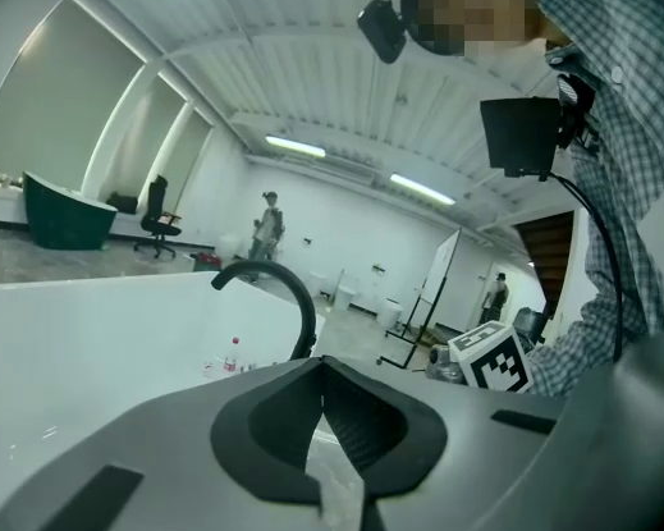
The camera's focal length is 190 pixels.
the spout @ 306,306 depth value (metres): 0.3
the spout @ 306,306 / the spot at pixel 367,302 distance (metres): 4.7
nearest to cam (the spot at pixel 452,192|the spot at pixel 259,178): spot at pixel 452,192
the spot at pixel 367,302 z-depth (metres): 4.9
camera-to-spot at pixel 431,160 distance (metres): 3.0
